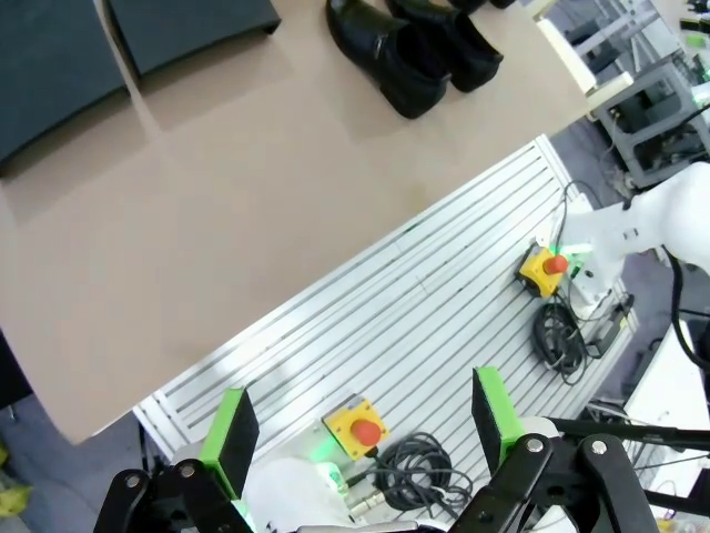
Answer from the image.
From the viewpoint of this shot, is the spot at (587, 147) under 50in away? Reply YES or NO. NO
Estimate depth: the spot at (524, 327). 801mm
